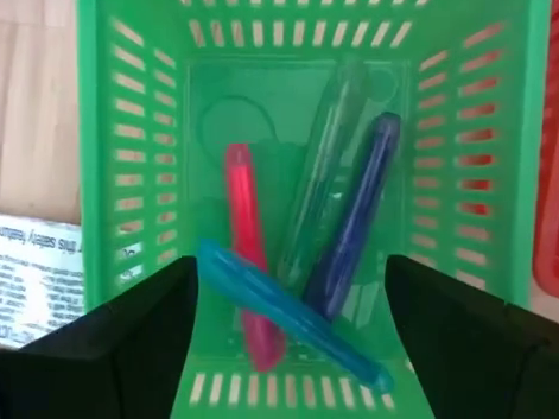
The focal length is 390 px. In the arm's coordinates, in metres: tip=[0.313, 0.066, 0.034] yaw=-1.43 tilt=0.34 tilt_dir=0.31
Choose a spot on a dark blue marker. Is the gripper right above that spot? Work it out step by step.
Dark blue marker: at (362, 205)
Spot straight below the gripper: (293, 256)
Offset right in the image ≈ 0.025 m
Offset up in the image ≈ 0.020 m
Image right, in the arm's axes = (cos(yaw), sin(yaw)) = (cos(-1.43), sin(-1.43)) = (0.140, -0.990)
Image up, in the arm's axes = (-sin(yaw), cos(yaw)) = (0.990, 0.140)
Move = offset right × image right + offset up × image up = 0.025 × (0.140, -0.990) + 0.020 × (0.990, 0.140) = (0.023, -0.022) m
Goal = tip + move = (0.313, 0.066) + (0.023, -0.022) = (0.336, 0.044) m
Length of the move = √(0.023² + (-0.022)²) = 0.032 m
Lined up (within 0.02 m)? 0.032 ≥ 0.02, so no
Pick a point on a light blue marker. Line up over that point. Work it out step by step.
Light blue marker: at (287, 315)
Spot straight below the gripper: (293, 256)
Offset right in the image ≈ -0.003 m
Offset up in the image ≈ -0.019 m
Image right, in the arm's axes = (cos(yaw), sin(yaw)) = (cos(-1.43), sin(-1.43)) = (0.140, -0.990)
Image up, in the arm's axes = (-sin(yaw), cos(yaw)) = (0.990, 0.140)
Move = offset right × image right + offset up × image up = -0.003 × (0.140, -0.990) + (-0.019) × (0.990, 0.140) = (-0.019, 0.000) m
Goal = tip + move = (0.313, 0.066) + (-0.019, 0.000) = (0.294, 0.066) m
Length of the move = √((-0.019)² + 0.000²) = 0.019 m
Lined up already (within 0.02 m)? 0.019 < 0.02, so yes
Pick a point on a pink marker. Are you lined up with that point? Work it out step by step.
Pink marker: at (243, 217)
Spot straight below the gripper: (293, 256)
Offset right in the image ≈ -0.019 m
Offset up in the image ≈ 0.015 m
Image right, in the arm's axes = (cos(yaw), sin(yaw)) = (cos(-1.43), sin(-1.43)) = (0.140, -0.990)
Image up, in the arm's axes = (-sin(yaw), cos(yaw)) = (0.990, 0.140)
Move = offset right × image right + offset up × image up = -0.019 × (0.140, -0.990) + 0.015 × (0.990, 0.140) = (0.012, 0.021) m
Goal = tip + move = (0.313, 0.066) + (0.012, 0.021) = (0.325, 0.087) m
Length of the move = √(0.012² + 0.021²) = 0.024 m
Lined up (within 0.02 m)? 0.024 ≥ 0.02, so no
